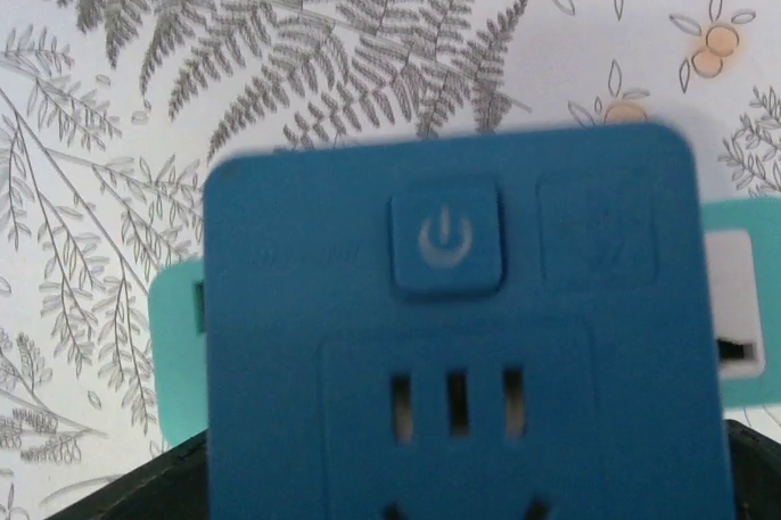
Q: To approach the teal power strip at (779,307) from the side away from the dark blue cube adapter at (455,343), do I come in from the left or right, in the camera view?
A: right
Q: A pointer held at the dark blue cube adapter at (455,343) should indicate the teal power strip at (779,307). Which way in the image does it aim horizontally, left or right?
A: right
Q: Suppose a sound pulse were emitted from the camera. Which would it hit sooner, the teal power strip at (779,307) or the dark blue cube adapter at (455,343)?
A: the dark blue cube adapter
